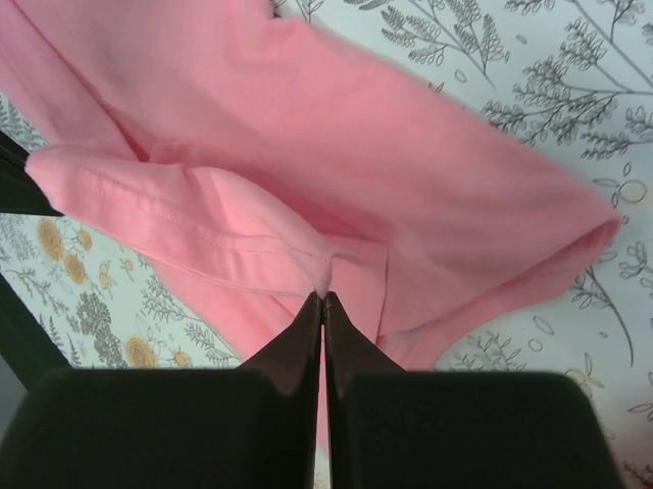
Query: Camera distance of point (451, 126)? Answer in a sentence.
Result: The estimated depth of point (451, 126) from the camera is 18.3 centimeters.
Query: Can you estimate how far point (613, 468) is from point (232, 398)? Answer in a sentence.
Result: Measured in 3D, the distance from point (232, 398) to point (613, 468) is 3.0 centimeters.
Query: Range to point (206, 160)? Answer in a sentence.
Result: Point (206, 160) has a depth from the camera of 25.2 centimeters.
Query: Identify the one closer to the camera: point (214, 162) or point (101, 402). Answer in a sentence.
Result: Depth-wise, of point (214, 162) and point (101, 402), the nearer is point (101, 402).
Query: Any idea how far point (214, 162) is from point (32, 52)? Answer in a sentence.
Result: The Euclidean distance from point (214, 162) to point (32, 52) measures 20.6 centimeters.
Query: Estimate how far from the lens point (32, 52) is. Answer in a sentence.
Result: From the lens, point (32, 52) is about 31.6 centimeters away.
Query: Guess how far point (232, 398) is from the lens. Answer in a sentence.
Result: Seen from the camera, point (232, 398) lies at a depth of 3.3 centimeters.
